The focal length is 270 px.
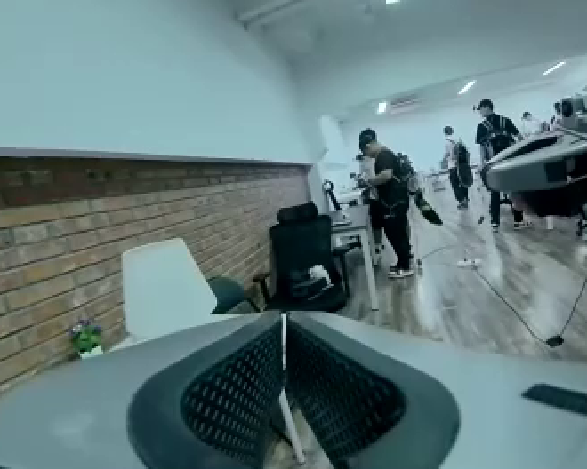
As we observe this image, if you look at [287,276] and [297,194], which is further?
[297,194]

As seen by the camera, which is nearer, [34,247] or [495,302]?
[34,247]

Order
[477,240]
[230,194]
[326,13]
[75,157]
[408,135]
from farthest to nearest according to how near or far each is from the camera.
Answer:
[408,135] > [477,240] > [326,13] > [230,194] > [75,157]

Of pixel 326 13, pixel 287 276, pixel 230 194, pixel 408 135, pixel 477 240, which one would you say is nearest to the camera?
pixel 230 194

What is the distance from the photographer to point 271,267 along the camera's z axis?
219.2 cm

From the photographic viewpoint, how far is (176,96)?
1109 millimetres

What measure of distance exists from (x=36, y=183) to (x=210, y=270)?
96.7 centimetres

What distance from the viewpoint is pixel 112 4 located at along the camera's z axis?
0.700 meters

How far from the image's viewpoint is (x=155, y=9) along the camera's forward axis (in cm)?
94.1

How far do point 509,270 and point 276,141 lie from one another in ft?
8.090

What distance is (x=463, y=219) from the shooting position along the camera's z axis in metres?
3.909

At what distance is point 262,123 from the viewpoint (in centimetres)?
211.6

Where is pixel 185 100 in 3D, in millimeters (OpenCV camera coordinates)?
(-543, -665, 1174)

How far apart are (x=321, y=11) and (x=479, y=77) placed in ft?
7.496

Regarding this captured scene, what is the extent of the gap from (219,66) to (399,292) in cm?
236.8

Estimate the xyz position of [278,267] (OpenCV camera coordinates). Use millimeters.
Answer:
(-117, 260, 2125)

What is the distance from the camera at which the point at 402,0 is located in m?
2.633

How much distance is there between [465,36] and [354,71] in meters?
1.602

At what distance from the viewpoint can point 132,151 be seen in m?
0.860

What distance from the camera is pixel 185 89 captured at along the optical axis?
1180 millimetres

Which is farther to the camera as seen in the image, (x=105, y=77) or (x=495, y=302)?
(x=495, y=302)

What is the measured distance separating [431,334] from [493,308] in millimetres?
534

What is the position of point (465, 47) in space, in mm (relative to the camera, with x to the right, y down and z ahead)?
(2320, -2339, 2670)
